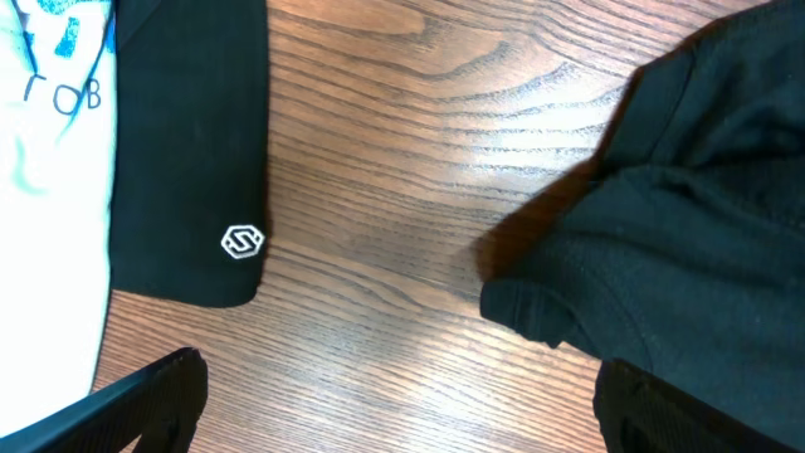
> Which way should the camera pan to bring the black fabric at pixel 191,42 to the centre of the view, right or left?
left
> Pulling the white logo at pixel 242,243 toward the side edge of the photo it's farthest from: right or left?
right
